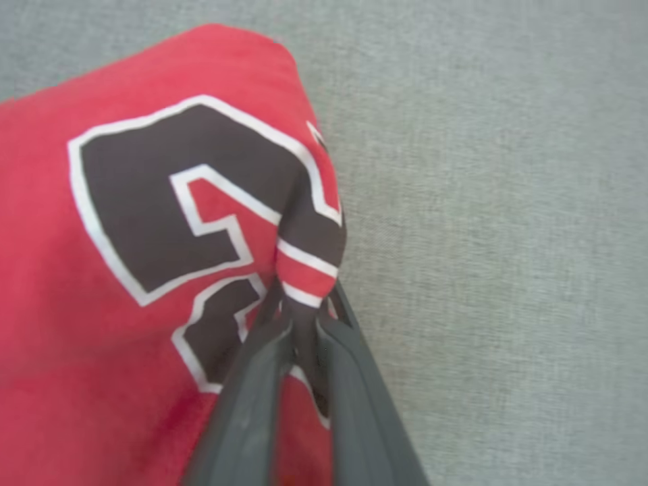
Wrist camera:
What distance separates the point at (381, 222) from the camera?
~0.134 metres
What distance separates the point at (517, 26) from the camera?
~0.170 metres
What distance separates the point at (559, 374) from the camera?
~0.138 metres
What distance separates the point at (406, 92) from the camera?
~0.147 metres
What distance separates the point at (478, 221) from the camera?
~0.142 metres
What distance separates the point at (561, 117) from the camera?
~0.163 metres
